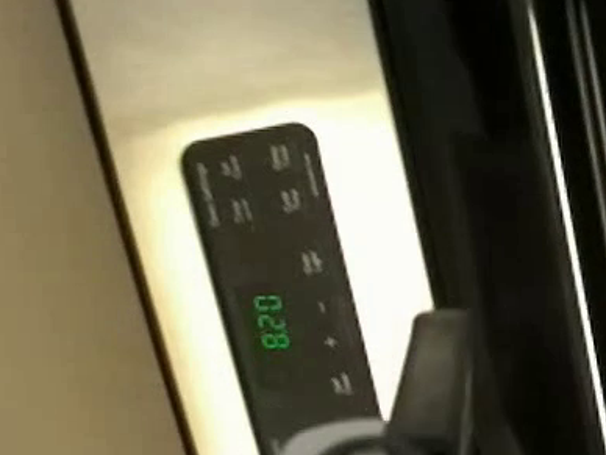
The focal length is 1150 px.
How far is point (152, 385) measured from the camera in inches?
30.14

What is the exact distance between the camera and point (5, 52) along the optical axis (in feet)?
2.358

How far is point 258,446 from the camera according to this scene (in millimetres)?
705

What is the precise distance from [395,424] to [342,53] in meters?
0.533

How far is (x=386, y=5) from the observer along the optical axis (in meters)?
0.647

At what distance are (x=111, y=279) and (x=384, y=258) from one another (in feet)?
0.588

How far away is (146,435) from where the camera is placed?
2.533 feet

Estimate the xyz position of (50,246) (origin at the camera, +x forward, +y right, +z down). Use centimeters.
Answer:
(74.4, -14.6, 1.2)

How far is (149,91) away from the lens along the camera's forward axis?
660 millimetres

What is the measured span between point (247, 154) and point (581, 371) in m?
0.275

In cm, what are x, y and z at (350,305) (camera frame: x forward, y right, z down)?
(68.0, 2.9, 4.6)

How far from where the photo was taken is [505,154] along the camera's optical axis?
0.727 m

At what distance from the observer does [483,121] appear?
28.39 inches

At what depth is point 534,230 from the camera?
74.0 centimetres

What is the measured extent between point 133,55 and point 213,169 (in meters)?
0.073

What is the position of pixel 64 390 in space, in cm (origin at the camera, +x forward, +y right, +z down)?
(76.2, -14.2, 10.1)
